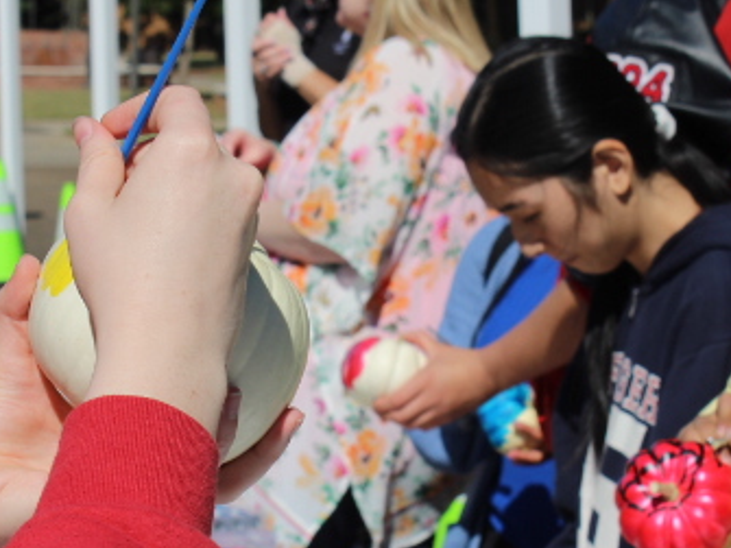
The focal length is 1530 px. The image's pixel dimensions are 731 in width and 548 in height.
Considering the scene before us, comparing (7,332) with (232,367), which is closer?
(232,367)

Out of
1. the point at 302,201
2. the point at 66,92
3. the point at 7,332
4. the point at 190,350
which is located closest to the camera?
the point at 190,350

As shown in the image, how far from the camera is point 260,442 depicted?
49.8 inches

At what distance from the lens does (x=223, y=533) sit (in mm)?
4289

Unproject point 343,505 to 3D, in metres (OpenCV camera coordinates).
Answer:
(-0.06, 0.66, 4.35)

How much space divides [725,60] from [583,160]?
557 millimetres

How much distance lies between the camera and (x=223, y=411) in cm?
105

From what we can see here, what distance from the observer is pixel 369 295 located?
4238mm

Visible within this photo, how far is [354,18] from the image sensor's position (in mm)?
4998

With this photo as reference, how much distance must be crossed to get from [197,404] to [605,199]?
2.21 meters

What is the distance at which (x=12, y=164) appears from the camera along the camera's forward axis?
12273 mm

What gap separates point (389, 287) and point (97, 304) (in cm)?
330

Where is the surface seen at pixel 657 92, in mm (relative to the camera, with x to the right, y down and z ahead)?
(648, -401, 3451)

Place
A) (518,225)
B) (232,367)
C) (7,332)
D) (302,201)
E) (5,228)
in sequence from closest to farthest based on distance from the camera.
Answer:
(232,367) → (7,332) → (518,225) → (302,201) → (5,228)

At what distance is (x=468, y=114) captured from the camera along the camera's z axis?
10.8ft

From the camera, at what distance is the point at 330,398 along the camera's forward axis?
4226 mm

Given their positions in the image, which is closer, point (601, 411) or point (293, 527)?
point (601, 411)

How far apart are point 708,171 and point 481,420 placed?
0.96 m

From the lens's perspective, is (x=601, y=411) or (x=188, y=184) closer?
(x=188, y=184)

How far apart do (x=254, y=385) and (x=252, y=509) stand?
318cm

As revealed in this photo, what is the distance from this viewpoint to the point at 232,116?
726 cm

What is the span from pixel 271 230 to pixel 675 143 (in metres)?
1.40

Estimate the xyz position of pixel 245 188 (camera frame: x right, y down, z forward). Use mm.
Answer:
(-78, -55, 1004)
